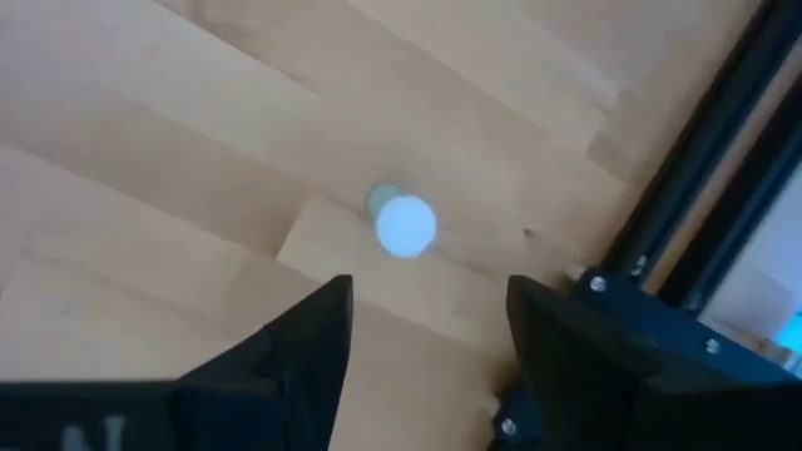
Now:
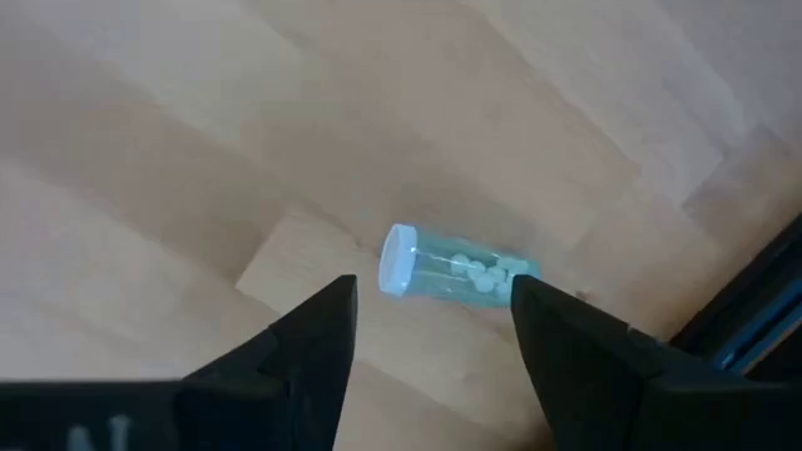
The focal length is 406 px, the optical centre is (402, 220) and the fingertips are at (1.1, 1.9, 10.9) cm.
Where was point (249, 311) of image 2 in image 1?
[286, 278]
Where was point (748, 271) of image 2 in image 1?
[644, 197]
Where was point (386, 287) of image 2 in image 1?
[383, 245]
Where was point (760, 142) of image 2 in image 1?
[627, 102]
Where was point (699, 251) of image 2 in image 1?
[606, 185]
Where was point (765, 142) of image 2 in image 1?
[628, 101]
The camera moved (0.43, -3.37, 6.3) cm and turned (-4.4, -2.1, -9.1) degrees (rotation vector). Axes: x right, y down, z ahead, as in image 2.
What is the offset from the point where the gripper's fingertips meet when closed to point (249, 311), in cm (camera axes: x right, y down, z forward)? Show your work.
In image 1: (286, 278)
Lens distortion: small
Corrected for the turn = (286, 278) rotated by (4.4, 2.1, 9.1) degrees = (297, 229)
Parallax in y = 229 - 311 = -82 px
Pixels from centre = 229 - 220 = 9 px
Depth = (focal length * move down - pixels from centre * move ahead) / parallax = (406 * (-3.37) - 9 * 6.3) / (-82) = (-1368.22 - 56.7) / (-82) = -1424.92 / (-82) = 17.4 cm
Right of the camera = (x - centre x) * depth / focal length = (249 - 402) * 17.4 / 406 = -6.6 cm
Down from the camera = (y - centre y) * depth / focal length = (311 - 220) * 17.4 / 406 = 3.9 cm
From the fingertips = (right, down, depth) - fingertips = (-6.6, 3.9, 17.4) - (1.1, 1.9, 10.9) = (-7.7, 2.0, 6.5) cm
Is that point where the fingertips would close? no
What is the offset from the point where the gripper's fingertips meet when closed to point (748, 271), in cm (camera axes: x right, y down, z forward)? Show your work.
In image 1: (644, 197)
Lens distortion: small
Corrected for the turn = (644, 197) rotated by (4.4, 2.1, 9.1) degrees = (669, 206)
Parallax in x = 669 - 748 = -79 px
Pixels from centre = 669 - 402 = 267 px
Depth = (focal length * move right - pixels from centre * move ahead) / parallax = (406 * 0.43 - 267 * 6.3) / (-79) = (174.58 - 1682.1) / (-79) = -1507.52 / (-79) = 19.1 cm
Right of the camera ≈ 16.5 cm
Down from the camera ≈ 2.4 cm
From the fingertips = (right, down, depth) - fingertips = (16.5, 2.4, 19.1) - (1.1, 1.9, 10.9) = (15.4, 0.5, 8.2) cm
Is that point where the fingertips would close? no
